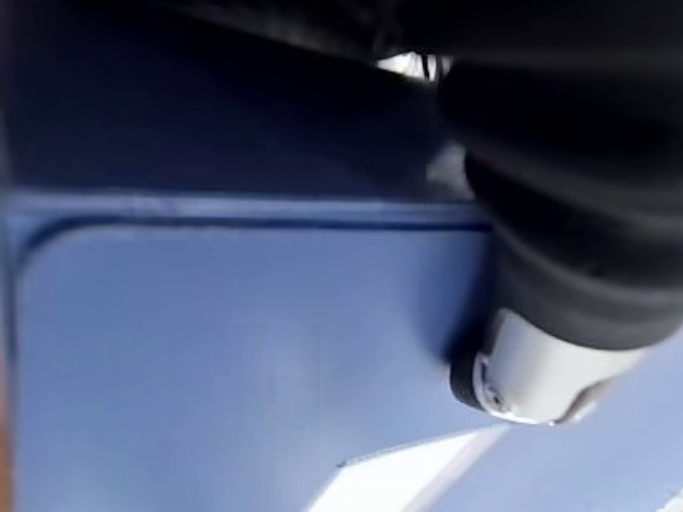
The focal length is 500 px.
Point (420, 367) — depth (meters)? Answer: 0.098 m
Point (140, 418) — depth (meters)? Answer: 0.079 m
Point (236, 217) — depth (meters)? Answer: 0.061 m
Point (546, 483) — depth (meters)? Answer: 0.181 m
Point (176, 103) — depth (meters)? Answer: 0.068 m
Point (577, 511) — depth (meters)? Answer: 0.221 m
